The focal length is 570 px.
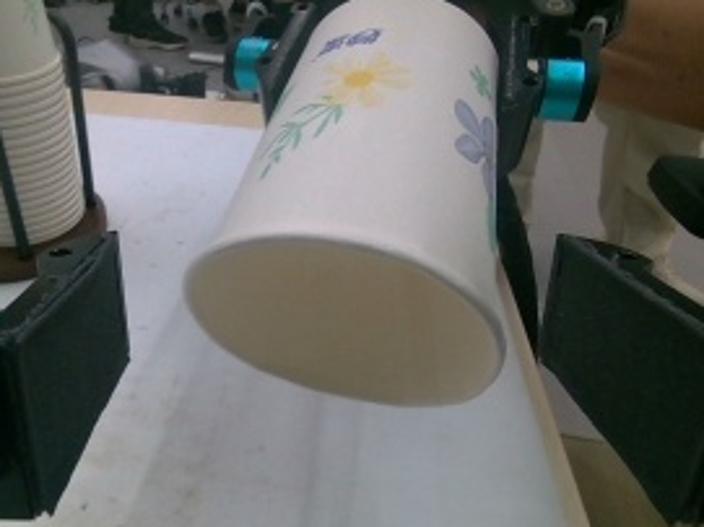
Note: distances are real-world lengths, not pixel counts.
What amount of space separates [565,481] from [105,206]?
303mm

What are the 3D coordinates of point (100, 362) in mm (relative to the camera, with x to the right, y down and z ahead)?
(-41, 16, 88)

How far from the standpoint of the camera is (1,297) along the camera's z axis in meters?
0.29

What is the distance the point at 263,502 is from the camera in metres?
0.21

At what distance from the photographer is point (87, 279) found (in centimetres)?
8.3

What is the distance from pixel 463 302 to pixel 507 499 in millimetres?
169

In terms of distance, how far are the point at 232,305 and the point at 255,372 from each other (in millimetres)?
171

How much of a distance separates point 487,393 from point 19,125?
268mm

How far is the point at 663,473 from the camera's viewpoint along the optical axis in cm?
8.1

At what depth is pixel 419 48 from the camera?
0.404 ft

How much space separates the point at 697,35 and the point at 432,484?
10.13 inches

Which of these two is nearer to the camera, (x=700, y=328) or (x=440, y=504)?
(x=700, y=328)

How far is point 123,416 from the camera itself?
0.23 m

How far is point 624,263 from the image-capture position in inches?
3.69

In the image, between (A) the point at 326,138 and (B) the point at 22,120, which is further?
(B) the point at 22,120

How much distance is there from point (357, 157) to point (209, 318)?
41 mm

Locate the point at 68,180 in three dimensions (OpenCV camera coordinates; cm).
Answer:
(-16.6, -4.9, 31.3)

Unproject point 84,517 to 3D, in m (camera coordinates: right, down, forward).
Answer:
(-0.098, 0.094, 0.196)

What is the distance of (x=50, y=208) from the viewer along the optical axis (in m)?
0.30

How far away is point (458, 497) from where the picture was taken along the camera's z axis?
0.748 feet

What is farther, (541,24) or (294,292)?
(541,24)

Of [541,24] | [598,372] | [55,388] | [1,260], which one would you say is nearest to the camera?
[55,388]

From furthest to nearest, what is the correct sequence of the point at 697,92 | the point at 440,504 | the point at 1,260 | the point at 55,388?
the point at 697,92 → the point at 1,260 → the point at 440,504 → the point at 55,388
